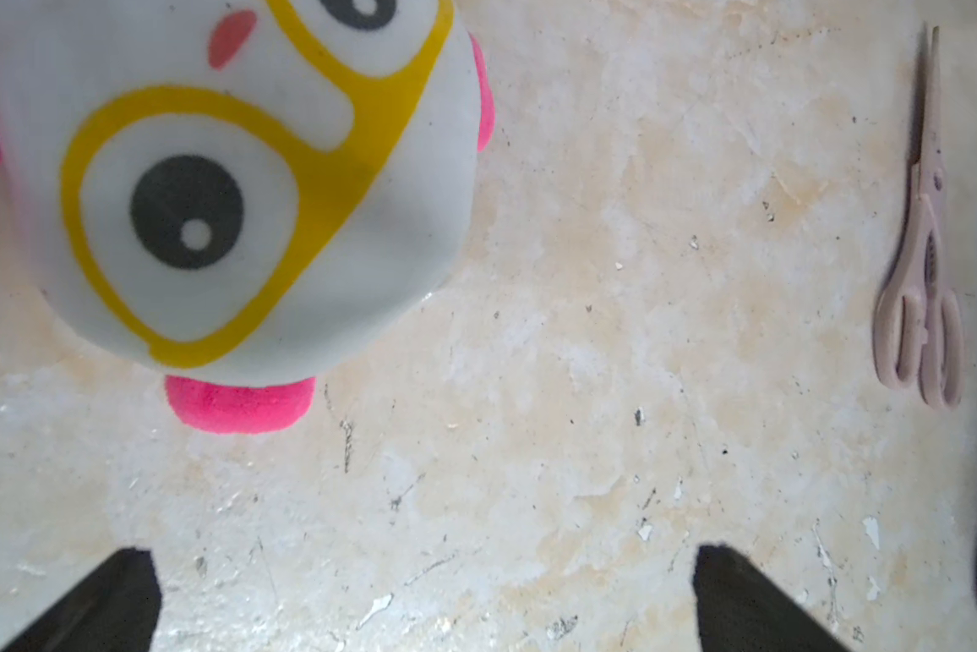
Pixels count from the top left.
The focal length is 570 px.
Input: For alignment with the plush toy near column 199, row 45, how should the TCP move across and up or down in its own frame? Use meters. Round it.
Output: Left by 0.04 m, up by 0.07 m
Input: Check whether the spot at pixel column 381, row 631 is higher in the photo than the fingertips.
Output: No
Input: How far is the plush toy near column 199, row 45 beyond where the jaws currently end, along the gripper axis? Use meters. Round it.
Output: 0.05 m
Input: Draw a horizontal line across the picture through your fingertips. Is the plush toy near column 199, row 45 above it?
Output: Yes
